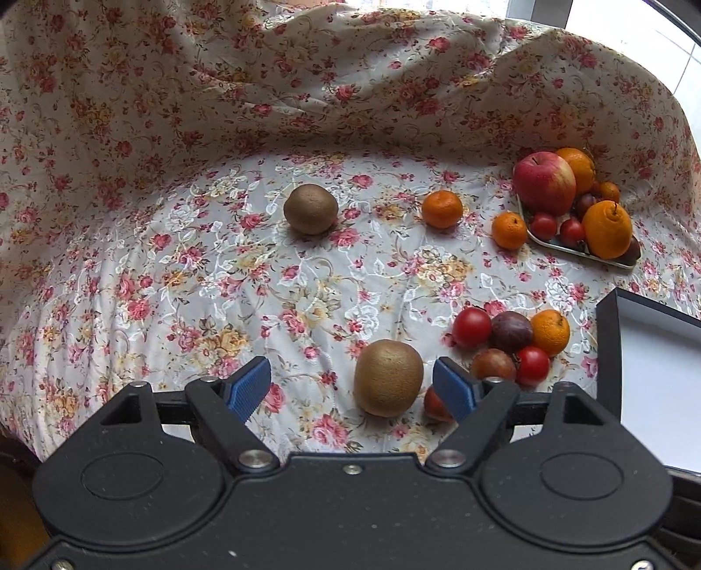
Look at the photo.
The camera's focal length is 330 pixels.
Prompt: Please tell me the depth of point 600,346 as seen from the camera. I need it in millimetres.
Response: Point 600,346 sits about 259 millimetres away.

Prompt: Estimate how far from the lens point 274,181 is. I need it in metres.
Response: Its depth is about 0.377 metres.

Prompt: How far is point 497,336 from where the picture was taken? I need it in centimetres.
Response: Looks like 25.6 centimetres.

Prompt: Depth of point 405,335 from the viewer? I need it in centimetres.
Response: The depth is 27.8 centimetres.

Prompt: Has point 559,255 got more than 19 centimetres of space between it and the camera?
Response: yes

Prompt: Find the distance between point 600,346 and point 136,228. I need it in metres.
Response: Roughly 0.557 metres in a straight line.

